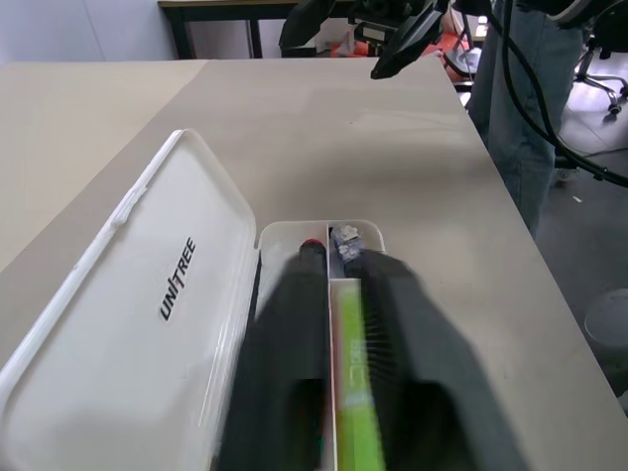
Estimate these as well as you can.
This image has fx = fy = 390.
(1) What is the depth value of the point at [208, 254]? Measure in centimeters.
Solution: 22.2 centimeters.
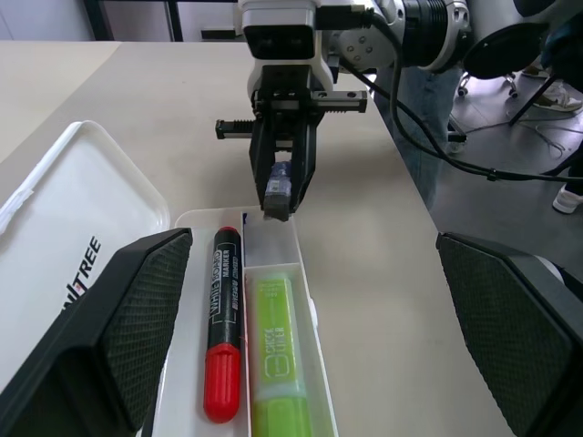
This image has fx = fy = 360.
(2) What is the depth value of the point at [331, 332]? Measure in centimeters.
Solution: 22.8 centimeters.
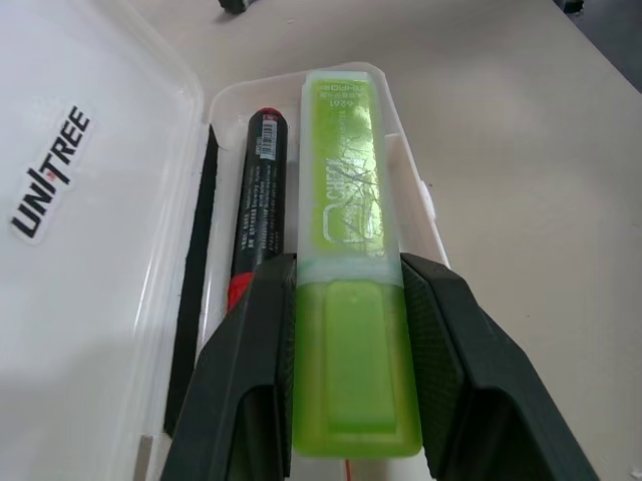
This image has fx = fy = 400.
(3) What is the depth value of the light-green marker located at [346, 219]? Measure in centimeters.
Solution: 9.6 centimeters.
